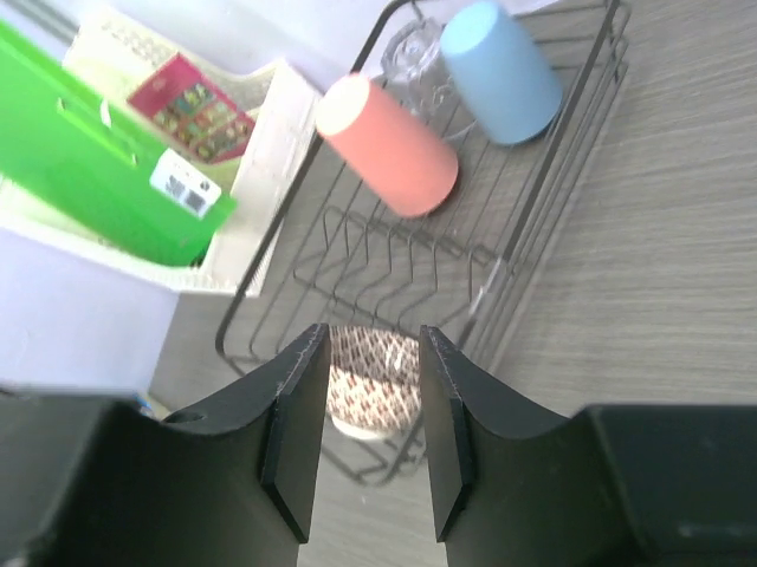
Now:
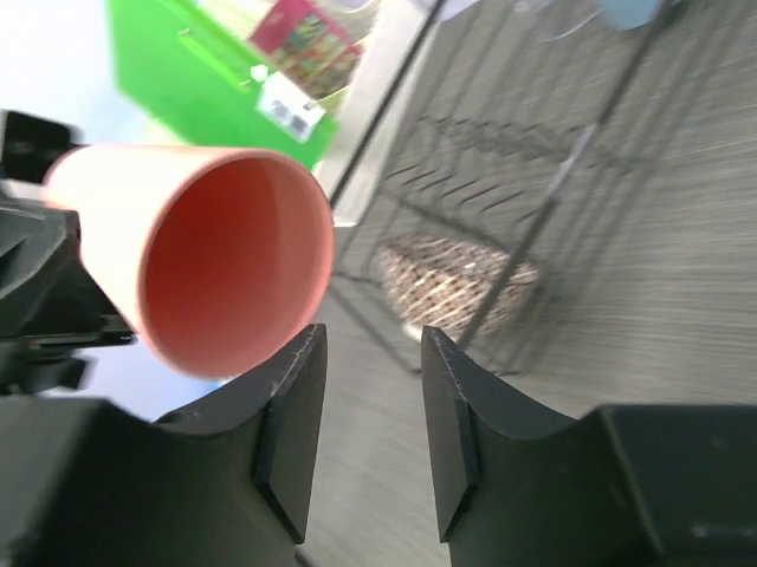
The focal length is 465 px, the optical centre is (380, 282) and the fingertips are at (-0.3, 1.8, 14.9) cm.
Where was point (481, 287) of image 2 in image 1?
[411, 391]
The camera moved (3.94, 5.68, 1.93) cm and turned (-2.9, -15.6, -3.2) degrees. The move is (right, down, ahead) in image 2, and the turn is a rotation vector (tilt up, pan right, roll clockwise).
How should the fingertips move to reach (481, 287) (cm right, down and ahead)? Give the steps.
Match in image 1: (411, 391)
Lens distortion: small
Without the rotation = (411, 391) rotated by (2.9, 15.6, 3.2) degrees = (537, 377)
Parallax in y = 377 - 287 = 90 px
Pixels from centre = 377 - 282 = 95 px
Depth = (focal length · move down - pixels from centre · move ahead) / parallax = (465 · 5.68 - 95 · 1.93) / 90 = (2641.2 - 183.35) / 90 = 2457.85 / 90 = 27.3 cm
Right of the camera = (x - centre x) · depth / focal length = (481 - 380) · 27.3 / 465 = 5.9 cm
Down from the camera = (y - centre y) · depth / focal length = (287 - 282) · 27.3 / 465 = 0.3 cm
From the fingertips = (right, down, depth) - fingertips = (5.9, 0.3, 27.3) - (-0.3, 1.8, 14.9) = (6.2, -1.5, 12.4) cm
Is that point where the fingertips would close? no
